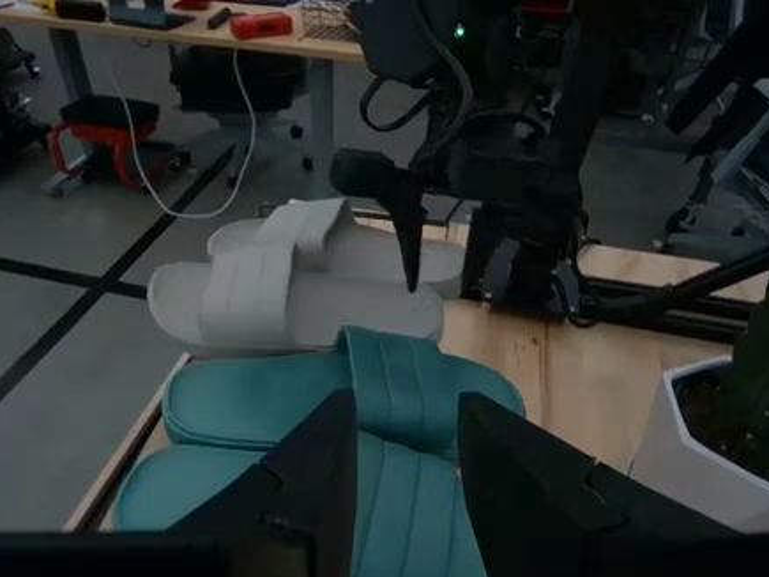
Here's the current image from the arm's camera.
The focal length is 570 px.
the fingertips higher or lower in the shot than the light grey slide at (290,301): Lower.
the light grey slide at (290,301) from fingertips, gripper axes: 66 mm left, 92 mm down, 364 mm forward.
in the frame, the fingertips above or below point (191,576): Above.
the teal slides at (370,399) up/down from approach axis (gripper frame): 123 mm down.
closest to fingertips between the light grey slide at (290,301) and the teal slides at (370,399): The teal slides.
